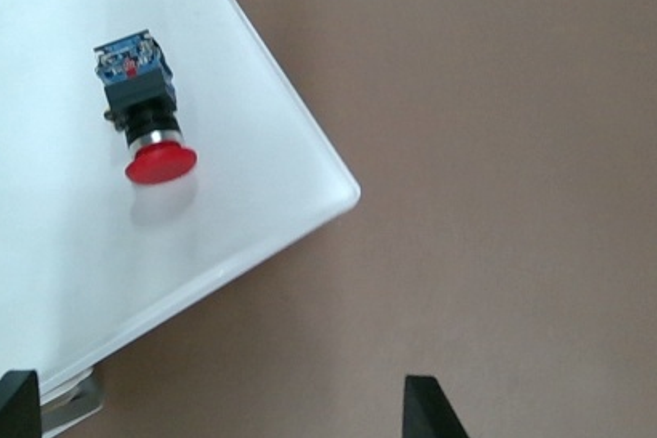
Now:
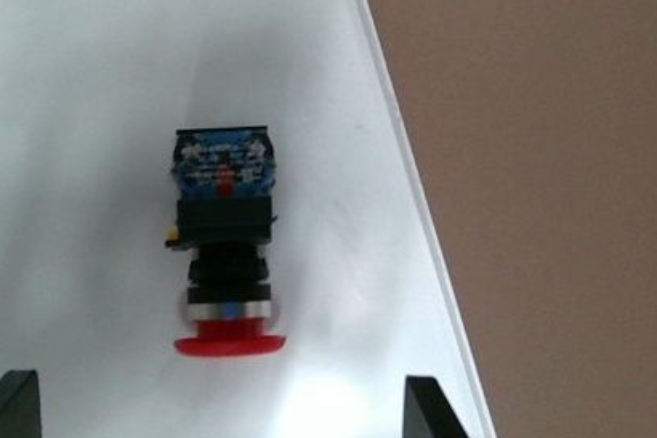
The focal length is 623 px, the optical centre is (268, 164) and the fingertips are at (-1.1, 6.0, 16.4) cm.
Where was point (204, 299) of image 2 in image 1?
[135, 137]
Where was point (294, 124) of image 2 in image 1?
[175, 34]
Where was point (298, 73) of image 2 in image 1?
[170, 3]
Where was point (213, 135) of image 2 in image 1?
[117, 45]
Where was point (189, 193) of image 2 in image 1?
[110, 81]
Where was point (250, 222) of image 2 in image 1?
[152, 85]
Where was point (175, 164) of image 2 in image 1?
[99, 69]
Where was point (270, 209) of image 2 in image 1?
[161, 74]
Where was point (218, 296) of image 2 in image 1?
[142, 132]
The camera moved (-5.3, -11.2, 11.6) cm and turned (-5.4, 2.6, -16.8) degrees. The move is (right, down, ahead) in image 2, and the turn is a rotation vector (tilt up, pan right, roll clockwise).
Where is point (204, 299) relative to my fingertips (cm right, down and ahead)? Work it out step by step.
In image 1: (135, 137)
Lens distortion: small
Without the rotation = (135, 137) rotated by (5.4, -2.6, 16.8) degrees = (126, 36)
Shift in y = 36 - 299 = -263 px
Pixels from centre = 36 - 164 = -128 px
Depth = (focal length × move down - pixels from centre × move ahead) / shift = (623 × (-11.2) - (-128) × 11.6) / (-263) = (-6977.6 - (-1484.8)) / (-263) = -5492.8 / (-263) = 20.9 cm
Right of the camera = (x - centre x) × depth / focal length = (204 - 268) × 20.9 / 623 = -2.1 cm
Down from the camera = (y - centre y) × depth / focal length = (299 - 164) × 20.9 / 623 = 4.5 cm
From the fingertips = (right, down, depth) - fingertips = (-2.1, 4.5, 20.9) - (-1.1, 6.0, 16.4) = (-1.0, -1.5, 4.5) cm
Would the fingertips close on that exact spot? no
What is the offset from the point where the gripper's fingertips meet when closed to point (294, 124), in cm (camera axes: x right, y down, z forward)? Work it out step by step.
In image 1: (175, 34)
Lens distortion: small
Without the rotation = (175, 34) rotated by (5.4, -2.6, 16.8) degrees = (195, -55)
Shift in y = -55 - 124 = -179 px
Pixels from centre = -55 - 164 = -219 px
Depth = (focal length × move down - pixels from centre × move ahead) / shift = (623 × (-11.2) - (-219) × 11.6) / (-179) = (-6977.6 - (-2540.4)) / (-179) = -4437.2 / (-179) = 24.8 cm
Right of the camera = (x - centre x) × depth / focal length = (294 - 268) × 24.8 / 623 = 1.0 cm
Down from the camera = (y - centre y) × depth / focal length = (124 - 164) × 24.8 / 623 = -1.6 cm
From the fingertips = (right, down, depth) - fingertips = (1.0, -1.6, 24.8) - (-1.1, 6.0, 16.4) = (2.1, -7.6, 8.4) cm
Would the fingertips close on that exact spot? no
